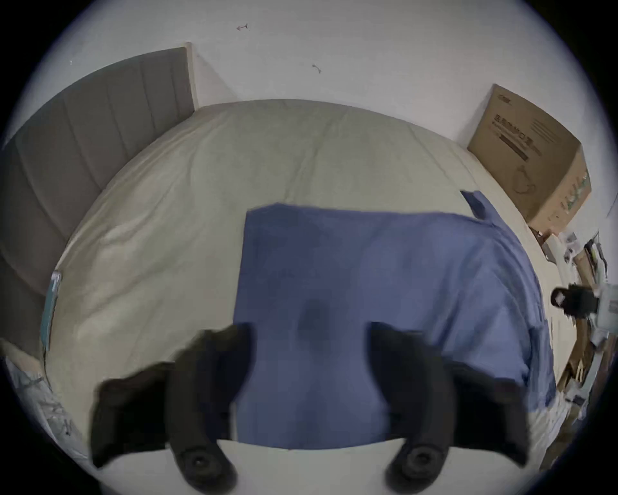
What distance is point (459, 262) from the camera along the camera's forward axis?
0.218 metres

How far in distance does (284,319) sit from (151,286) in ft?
0.536

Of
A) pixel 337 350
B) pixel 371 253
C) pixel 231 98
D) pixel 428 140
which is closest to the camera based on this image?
pixel 337 350

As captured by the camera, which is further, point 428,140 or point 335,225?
point 428,140

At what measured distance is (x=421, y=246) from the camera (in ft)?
0.744

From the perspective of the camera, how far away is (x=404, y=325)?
16.4 cm

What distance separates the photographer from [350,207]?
25.4 cm

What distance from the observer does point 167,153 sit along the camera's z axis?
0.332 m

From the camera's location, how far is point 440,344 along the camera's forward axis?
152mm

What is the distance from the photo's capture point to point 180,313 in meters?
0.150

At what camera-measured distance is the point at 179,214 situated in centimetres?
22.2

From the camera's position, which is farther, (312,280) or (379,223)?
(379,223)

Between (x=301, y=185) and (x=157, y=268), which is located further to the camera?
(x=301, y=185)

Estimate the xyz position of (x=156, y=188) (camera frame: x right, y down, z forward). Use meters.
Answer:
(-0.287, -0.113, 0.254)

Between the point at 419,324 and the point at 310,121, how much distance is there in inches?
22.02

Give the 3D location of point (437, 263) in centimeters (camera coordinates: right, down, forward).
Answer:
(17.8, 2.1, 21.3)

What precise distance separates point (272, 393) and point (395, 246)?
0.216 metres

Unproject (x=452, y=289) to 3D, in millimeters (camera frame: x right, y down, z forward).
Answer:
(190, 55, 192)

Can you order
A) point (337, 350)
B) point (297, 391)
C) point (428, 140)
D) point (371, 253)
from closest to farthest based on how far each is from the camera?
point (297, 391)
point (337, 350)
point (371, 253)
point (428, 140)

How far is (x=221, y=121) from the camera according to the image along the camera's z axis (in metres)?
0.454

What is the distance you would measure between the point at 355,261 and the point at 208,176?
0.912ft

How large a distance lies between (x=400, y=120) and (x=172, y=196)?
0.951 meters

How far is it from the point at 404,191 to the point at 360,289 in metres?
0.221
